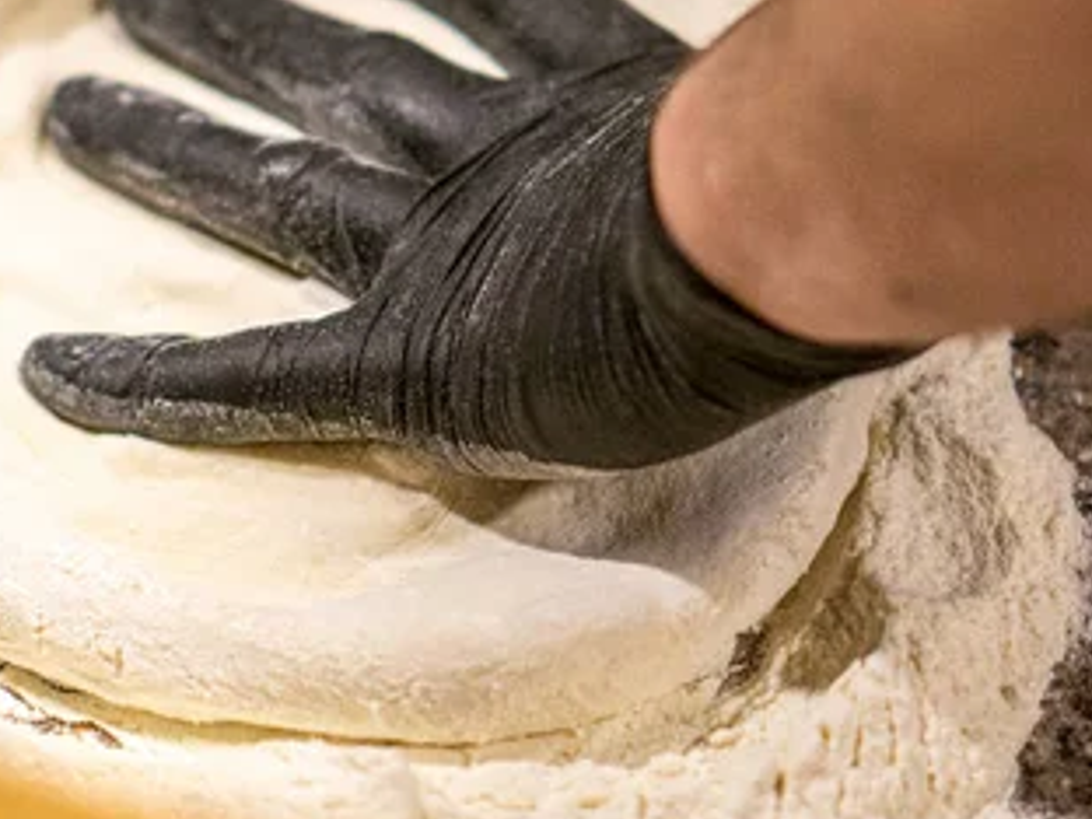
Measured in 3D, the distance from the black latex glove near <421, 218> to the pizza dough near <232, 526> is 77 millimeters.
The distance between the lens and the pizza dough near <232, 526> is 555 millimeters.
